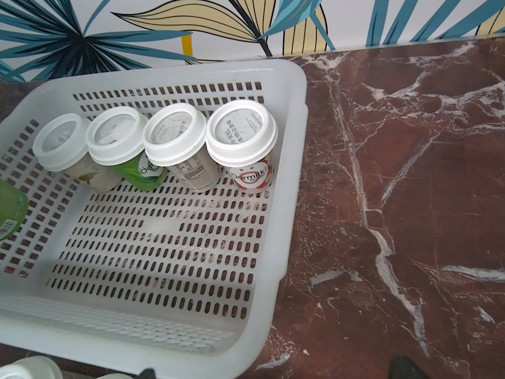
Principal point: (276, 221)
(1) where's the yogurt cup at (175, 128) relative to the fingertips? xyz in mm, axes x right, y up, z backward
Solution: [-108, 140, -198]
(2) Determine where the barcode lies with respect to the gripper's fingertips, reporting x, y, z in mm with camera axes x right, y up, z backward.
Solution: [-228, 44, -135]
